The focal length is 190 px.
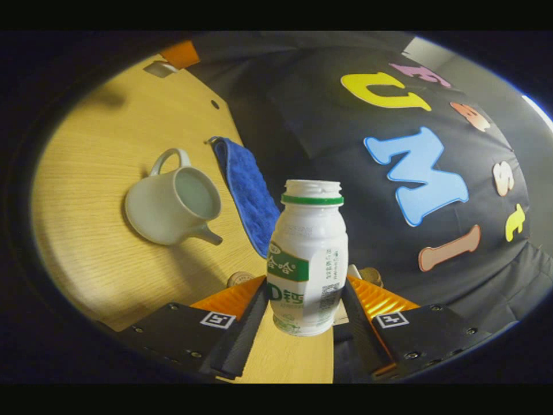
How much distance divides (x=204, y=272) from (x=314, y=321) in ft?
0.500

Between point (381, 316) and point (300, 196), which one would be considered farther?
point (300, 196)

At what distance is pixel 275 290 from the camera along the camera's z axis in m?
0.119

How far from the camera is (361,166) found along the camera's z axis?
1.790 ft

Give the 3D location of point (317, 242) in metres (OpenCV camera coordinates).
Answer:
(0.023, 0.022, 0.103)

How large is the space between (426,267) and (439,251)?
2.97 inches

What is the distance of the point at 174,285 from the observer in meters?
0.159

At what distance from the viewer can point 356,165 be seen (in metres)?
0.551

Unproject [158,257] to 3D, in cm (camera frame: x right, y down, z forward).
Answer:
(-12.2, 5.4, 15.9)

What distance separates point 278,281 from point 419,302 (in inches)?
25.12

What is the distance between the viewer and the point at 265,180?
0.653 metres

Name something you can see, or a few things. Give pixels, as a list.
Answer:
- teapot (173, 204)
- coaster (239, 279)
- white water bottle (308, 259)

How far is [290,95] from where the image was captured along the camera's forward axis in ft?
2.142

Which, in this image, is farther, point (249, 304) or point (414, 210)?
point (414, 210)

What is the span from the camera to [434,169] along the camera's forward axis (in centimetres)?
46.0

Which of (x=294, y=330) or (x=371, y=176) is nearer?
(x=294, y=330)

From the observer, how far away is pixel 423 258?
17.41 inches

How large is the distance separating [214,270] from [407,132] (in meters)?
0.718
